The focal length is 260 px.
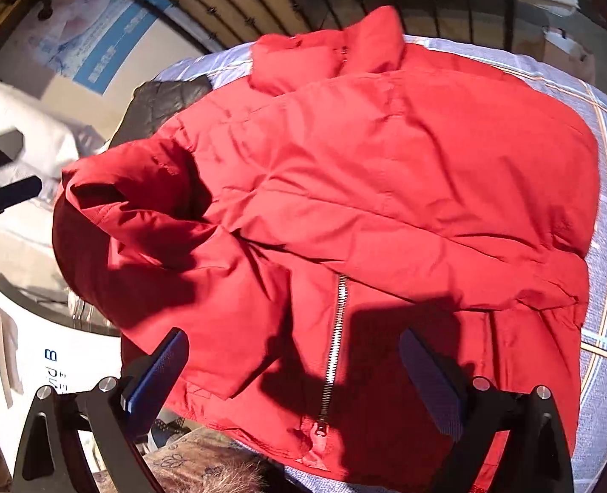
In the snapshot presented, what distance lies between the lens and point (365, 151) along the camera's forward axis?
0.18m

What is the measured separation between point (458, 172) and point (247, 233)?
0.594 feet

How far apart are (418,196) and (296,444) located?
0.740 feet

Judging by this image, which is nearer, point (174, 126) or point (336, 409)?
point (336, 409)

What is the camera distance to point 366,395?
0.597 ft

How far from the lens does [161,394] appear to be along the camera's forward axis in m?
0.07

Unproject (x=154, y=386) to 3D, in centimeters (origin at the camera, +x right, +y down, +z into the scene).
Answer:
(-5.0, 4.7, 6.9)

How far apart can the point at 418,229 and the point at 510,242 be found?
7.3cm

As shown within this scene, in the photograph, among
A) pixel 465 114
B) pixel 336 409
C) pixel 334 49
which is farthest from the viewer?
pixel 334 49

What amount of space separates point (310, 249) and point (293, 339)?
8.0 cm

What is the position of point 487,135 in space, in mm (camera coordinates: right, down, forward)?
(120, -73, 128)

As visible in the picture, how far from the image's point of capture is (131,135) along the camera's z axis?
14.83 inches

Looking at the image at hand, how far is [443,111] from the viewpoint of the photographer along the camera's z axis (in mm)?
141

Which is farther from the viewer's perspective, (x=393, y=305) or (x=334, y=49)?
(x=334, y=49)

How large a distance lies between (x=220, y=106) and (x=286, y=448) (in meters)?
0.41

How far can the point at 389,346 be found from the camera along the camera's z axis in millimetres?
185

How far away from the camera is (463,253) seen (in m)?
0.16

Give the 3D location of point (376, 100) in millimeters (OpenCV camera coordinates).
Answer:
(54, -106, 164)

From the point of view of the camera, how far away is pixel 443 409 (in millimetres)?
66

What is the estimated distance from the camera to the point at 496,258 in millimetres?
147

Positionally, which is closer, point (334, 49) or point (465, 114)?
point (465, 114)

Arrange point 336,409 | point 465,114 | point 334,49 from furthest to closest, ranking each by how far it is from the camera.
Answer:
1. point 334,49
2. point 336,409
3. point 465,114

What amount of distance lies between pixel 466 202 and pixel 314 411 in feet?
0.67
